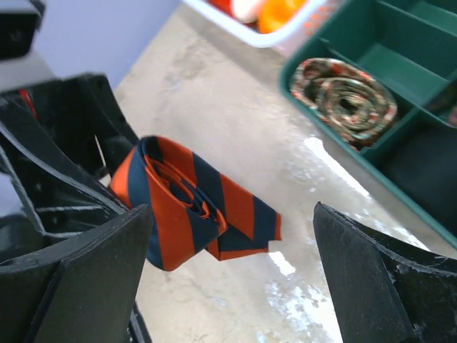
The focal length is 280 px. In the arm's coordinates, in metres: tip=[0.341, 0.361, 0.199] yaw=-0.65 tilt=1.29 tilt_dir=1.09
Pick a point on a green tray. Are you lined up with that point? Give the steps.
Green tray: at (402, 41)
Spot straight below the gripper: (320, 246)
Gap right in the picture ≈ 0.115 m
Gap up in the picture ≈ 0.191 m
Picture right, in the arm's axes = (cos(yaw), sin(yaw)) = (cos(-0.65), sin(-0.65)) = (0.796, -0.605)
Picture up, in the arm's axes = (-sin(yaw), cos(yaw)) = (0.605, 0.796)
Move = gap right * picture right + gap up * picture up = 0.115 * (0.796, -0.605) + 0.191 * (0.605, 0.796) = (0.207, 0.082) m
Goal = tip + move = (0.341, 0.361) + (0.207, 0.082) = (0.548, 0.443) m
Length of the move = sqrt(0.207^2 + 0.082^2) = 0.223 m
Lined up (within 0.02 m)? 0.223 >= 0.02, so no
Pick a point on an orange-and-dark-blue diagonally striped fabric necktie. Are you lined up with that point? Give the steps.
Orange-and-dark-blue diagonally striped fabric necktie: at (202, 211)
Spot straight below the gripper: (320, 246)
Gap right in the picture ≈ -0.048 m
Gap up in the picture ≈ 0.014 m
Picture right, in the arm's axes = (cos(yaw), sin(yaw)) = (cos(-0.65), sin(-0.65)) = (0.796, -0.605)
Picture up, in the arm's axes = (-sin(yaw), cos(yaw)) = (0.605, 0.796)
Move = gap right * picture right + gap up * picture up = -0.048 * (0.796, -0.605) + 0.014 * (0.605, 0.796) = (-0.030, 0.040) m
Goal = tip + move = (0.341, 0.361) + (-0.030, 0.040) = (0.311, 0.401) m
Length of the move = sqrt((-0.030)^2 + 0.040^2) = 0.050 m
Lined up (within 0.02 m)? 0.050 >= 0.02, so no
